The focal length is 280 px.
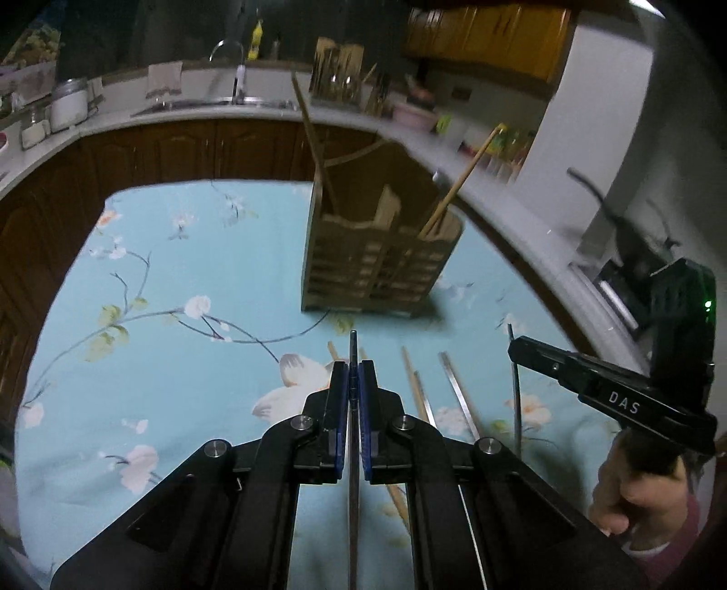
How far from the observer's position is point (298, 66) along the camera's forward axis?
1.181 metres

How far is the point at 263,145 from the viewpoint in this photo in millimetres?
1042

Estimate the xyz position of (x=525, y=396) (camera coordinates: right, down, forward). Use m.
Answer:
(0.220, 0.123, 0.285)

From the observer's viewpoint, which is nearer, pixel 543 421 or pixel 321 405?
pixel 321 405

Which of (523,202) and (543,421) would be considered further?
(523,202)

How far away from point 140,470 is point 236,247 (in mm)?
296

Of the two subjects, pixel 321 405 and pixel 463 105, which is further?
pixel 463 105

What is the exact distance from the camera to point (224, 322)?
26.7 centimetres

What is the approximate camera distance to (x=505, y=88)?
947 mm

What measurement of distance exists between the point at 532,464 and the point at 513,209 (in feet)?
2.274

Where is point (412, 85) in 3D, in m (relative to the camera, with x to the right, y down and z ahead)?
(0.417, -1.424, 1.440)

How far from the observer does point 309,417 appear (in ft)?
0.267

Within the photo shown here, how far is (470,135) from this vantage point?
1239mm

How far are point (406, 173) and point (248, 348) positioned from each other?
0.240 m

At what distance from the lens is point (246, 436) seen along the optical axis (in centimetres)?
19.5

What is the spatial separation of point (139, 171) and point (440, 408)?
4.580 ft

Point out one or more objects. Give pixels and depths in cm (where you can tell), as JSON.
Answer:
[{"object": "slatted wooden utensil holder", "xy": [377, 268], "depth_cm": 27.8}, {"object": "metal chopstick", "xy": [352, 338]}, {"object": "blue flowered tablecloth", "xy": [182, 254], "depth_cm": 31.9}, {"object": "sink tap", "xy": [239, 77], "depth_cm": 105.2}]

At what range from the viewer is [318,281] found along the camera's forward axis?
0.924 feet
